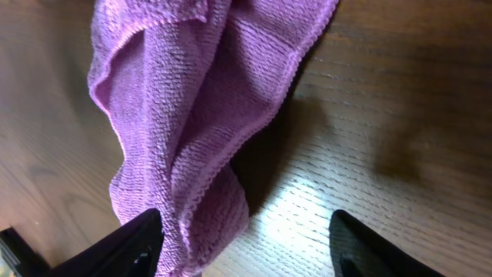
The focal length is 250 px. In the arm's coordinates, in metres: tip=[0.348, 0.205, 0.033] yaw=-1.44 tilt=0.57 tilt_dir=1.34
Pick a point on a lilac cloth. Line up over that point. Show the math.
Lilac cloth: pixel (197, 58)
Spot straight below the gripper: (288, 185)
Error right in the image ≈ -0.034 m
Error up in the image ≈ 0.064 m
Image right, in the arm's axes = (cos(yaw), sin(yaw)) = (cos(-1.44), sin(-1.44)) = (0.130, -0.991)
Image up, in the arm's axes = (-sin(yaw), cos(yaw)) = (0.991, 0.130)
Move = error right * image right + error up * image up = -0.034 * (0.130, -0.991) + 0.064 * (0.991, 0.130) = (0.059, 0.042) m
Target = tip + move = (0.348, 0.205) + (0.059, 0.042) = (0.407, 0.247) m
Length of the move = sqrt(0.059^2 + 0.042^2) = 0.072 m
Lined up before the move (within 0.02 m)? 0.072 >= 0.02, so no
